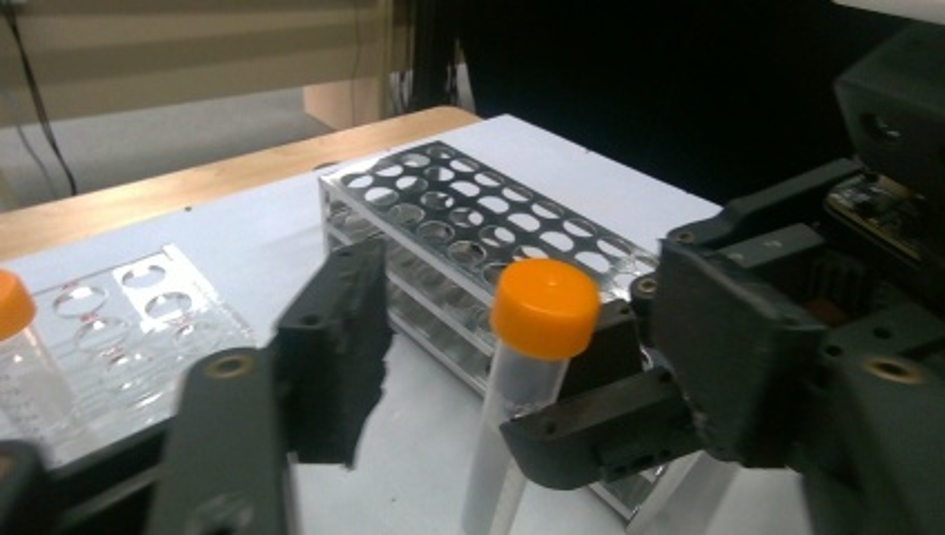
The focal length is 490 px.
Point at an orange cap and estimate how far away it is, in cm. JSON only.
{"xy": [547, 306], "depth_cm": 9.4}
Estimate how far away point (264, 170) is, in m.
0.47
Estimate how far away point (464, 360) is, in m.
0.26
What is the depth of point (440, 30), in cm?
141.1
